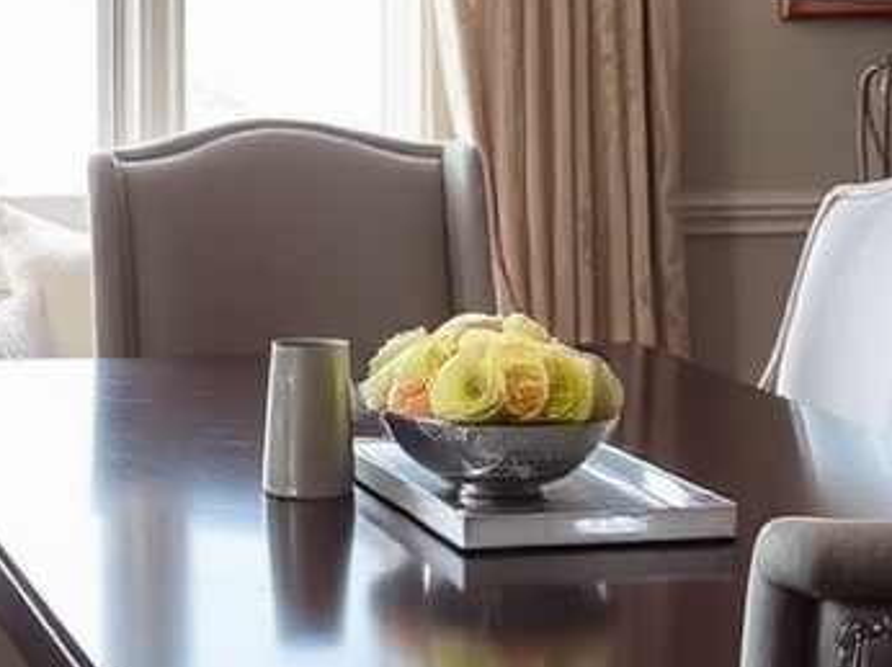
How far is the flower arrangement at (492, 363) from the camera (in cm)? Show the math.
Edges: (362, 380), (617, 380)
True span ~ 23.3 cm
Apparent span = 617 - 362 = 255 px
Focal length ~ 2910 px
Depth = focal length * true span / apparent span = 2910 * 23.3 / 255 = 265.9 cm
